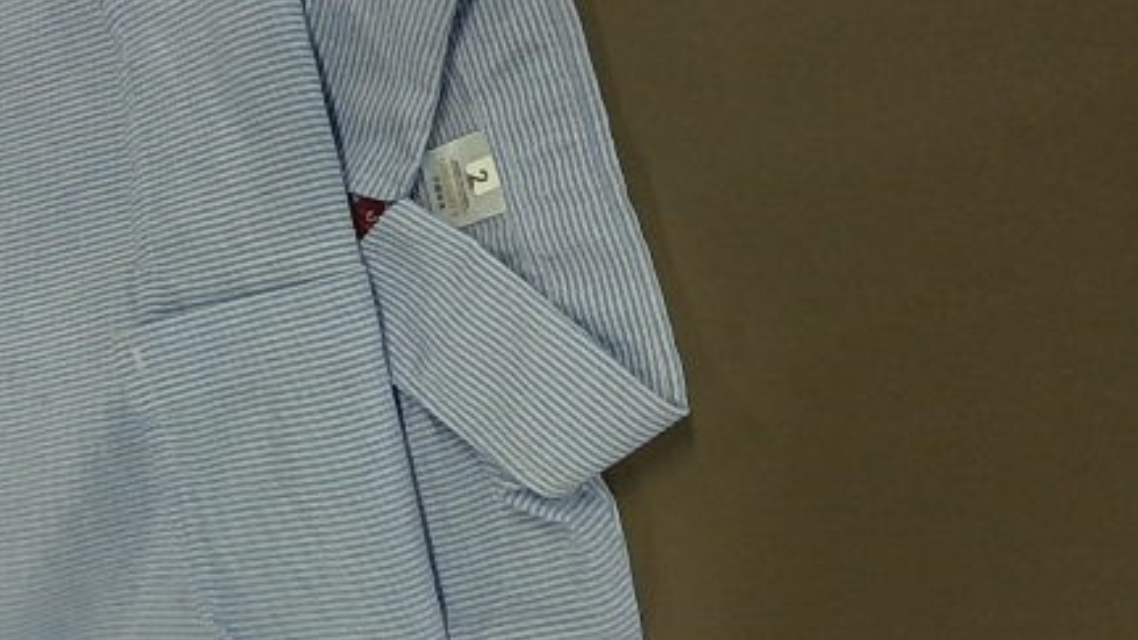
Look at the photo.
the label located at (462, 175) span across = 0.023 meters.
distance camera to the label located at (462, 175) = 0.346 meters.
dist the cloth located at (190, 538) to the label located at (462, 175) = 0.141 meters.
